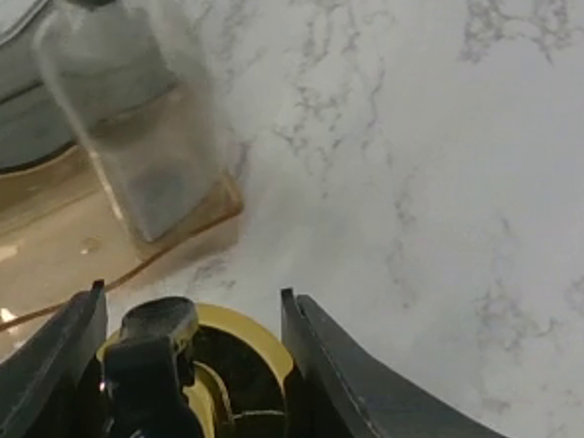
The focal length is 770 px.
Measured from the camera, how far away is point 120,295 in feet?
1.380

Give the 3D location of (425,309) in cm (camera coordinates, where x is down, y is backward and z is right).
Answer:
(4.9, -42.9, 7.1)

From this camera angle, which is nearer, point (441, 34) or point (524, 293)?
point (524, 293)

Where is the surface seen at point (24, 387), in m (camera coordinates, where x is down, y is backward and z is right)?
(0.021, -0.094, -0.034)

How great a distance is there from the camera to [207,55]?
1.541 ft

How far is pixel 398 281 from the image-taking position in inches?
17.05

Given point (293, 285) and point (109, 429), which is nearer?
point (109, 429)

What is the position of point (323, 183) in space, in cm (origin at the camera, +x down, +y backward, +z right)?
(-2.1, -44.9, 1.7)

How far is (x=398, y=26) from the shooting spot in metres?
0.482

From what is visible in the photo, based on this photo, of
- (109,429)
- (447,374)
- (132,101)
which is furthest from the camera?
(447,374)

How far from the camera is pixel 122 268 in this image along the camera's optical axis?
426 mm

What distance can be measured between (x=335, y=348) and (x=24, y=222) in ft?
1.166

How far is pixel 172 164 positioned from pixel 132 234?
0.250ft

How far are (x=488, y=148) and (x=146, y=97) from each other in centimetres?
26.8

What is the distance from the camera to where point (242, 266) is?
16.98 inches

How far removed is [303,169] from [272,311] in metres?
0.085

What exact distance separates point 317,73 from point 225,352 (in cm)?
37.0

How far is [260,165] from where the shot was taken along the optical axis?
45.0 centimetres

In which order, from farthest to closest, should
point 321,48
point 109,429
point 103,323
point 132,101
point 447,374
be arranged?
point 321,48 > point 447,374 > point 132,101 > point 103,323 > point 109,429

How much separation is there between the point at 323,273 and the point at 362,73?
127 mm

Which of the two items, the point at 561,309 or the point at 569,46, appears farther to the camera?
the point at 569,46

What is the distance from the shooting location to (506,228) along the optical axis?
44.6cm

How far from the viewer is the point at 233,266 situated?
16.96 inches
